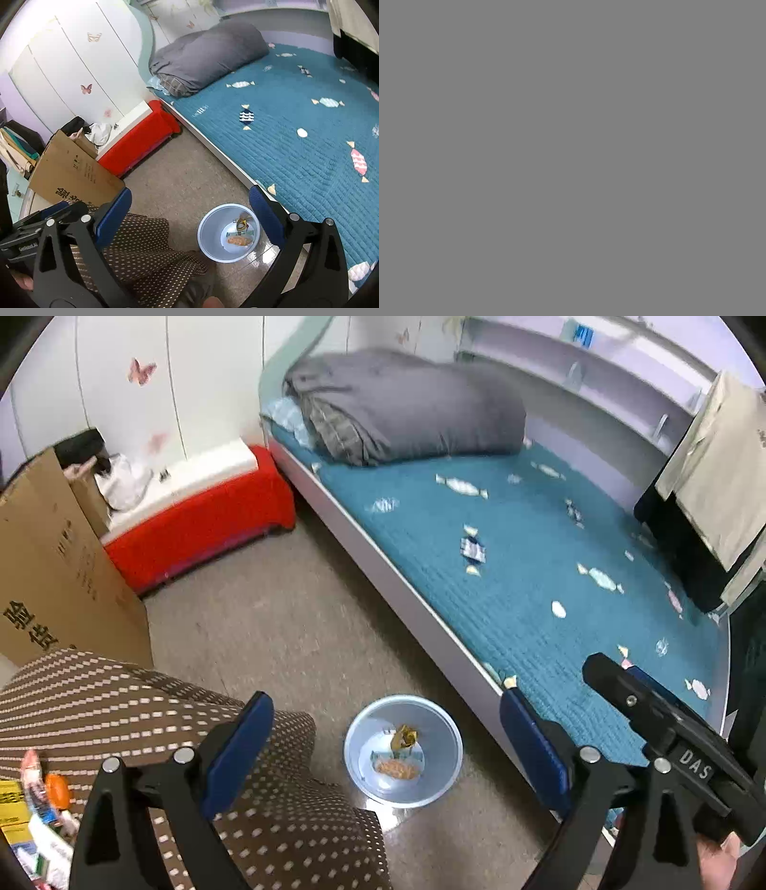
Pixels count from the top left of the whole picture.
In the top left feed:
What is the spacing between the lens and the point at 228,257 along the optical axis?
19.21 inches

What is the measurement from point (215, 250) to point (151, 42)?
1.675m

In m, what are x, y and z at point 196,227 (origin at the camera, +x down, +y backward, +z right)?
(0.501, -0.799, 0.036)

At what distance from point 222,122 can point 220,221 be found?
1.564 feet

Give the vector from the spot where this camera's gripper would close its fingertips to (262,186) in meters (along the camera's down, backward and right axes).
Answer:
(0.085, -0.264, 0.217)

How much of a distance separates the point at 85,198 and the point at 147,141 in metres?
0.738

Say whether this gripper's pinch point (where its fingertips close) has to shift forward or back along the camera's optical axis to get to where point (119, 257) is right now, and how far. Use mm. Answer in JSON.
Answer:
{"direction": "forward", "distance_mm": 67}

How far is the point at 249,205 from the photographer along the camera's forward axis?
74.1 centimetres

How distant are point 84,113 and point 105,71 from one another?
1.531 ft

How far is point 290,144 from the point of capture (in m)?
0.408

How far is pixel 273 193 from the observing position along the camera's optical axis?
35.5 centimetres

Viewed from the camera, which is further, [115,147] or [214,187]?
[115,147]

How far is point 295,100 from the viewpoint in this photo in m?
0.511

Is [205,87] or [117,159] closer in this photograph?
[205,87]

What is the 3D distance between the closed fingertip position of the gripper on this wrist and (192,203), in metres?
0.863

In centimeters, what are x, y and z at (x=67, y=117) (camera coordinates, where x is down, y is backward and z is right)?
(-29.2, -108.5, -126.5)

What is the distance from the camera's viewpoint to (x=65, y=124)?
3.340 ft

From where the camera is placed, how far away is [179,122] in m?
1.475

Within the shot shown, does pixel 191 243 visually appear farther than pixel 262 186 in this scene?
Yes

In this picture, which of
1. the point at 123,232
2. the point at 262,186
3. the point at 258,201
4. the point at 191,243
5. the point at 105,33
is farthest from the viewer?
the point at 105,33

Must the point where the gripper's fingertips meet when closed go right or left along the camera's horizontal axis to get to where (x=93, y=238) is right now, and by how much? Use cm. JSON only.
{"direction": "left", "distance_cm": 5.3}

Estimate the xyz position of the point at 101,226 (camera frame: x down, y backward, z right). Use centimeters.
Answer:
(4.5, -6.1, -5.0)

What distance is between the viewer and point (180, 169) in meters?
1.157

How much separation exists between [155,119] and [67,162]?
2.602ft

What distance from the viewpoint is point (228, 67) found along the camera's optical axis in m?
0.864

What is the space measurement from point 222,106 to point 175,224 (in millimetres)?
783

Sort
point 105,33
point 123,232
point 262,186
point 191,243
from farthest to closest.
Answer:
1. point 105,33
2. point 191,243
3. point 262,186
4. point 123,232
